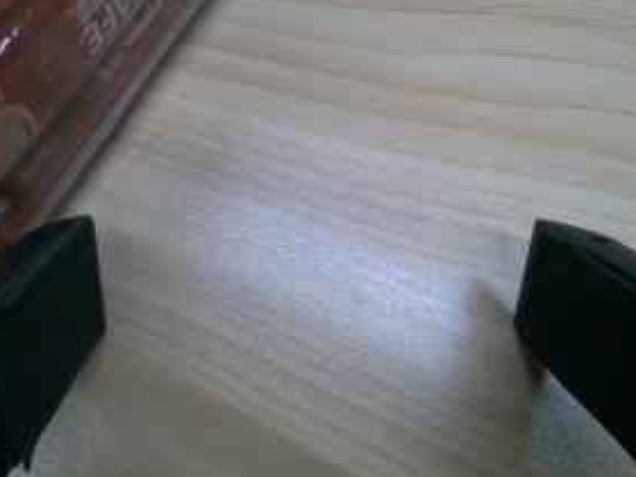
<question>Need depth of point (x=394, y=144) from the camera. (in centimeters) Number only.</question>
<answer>13.0</answer>
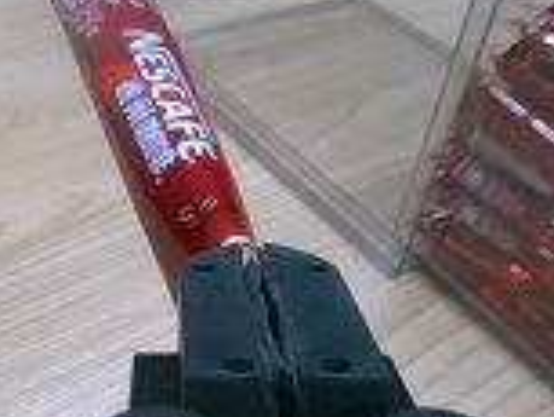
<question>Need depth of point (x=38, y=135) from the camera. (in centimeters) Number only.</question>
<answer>32.0</answer>
